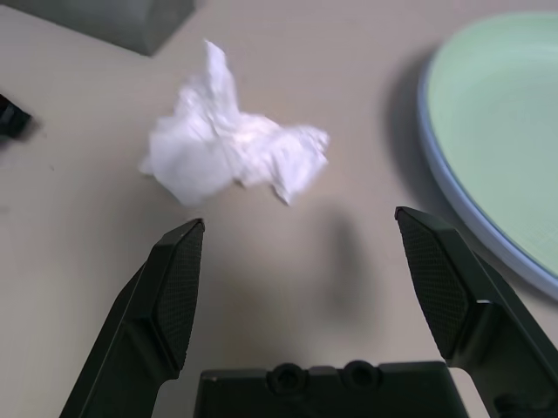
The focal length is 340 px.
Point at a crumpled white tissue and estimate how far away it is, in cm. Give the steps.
Position in the image: (230, 152)
Endpoints: (176, 106), (293, 198)
Span in pixels = sqrt((293 - 176)^2 + (198 - 106)^2) = 149 px
Physical span ≈ 7.0 cm
Distance = focal length * physical span / span in pixels = 340 * 7.0 / 149 = 16.0 cm
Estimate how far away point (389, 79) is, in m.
0.218
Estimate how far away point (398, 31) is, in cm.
24.7
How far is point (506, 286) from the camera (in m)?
0.079
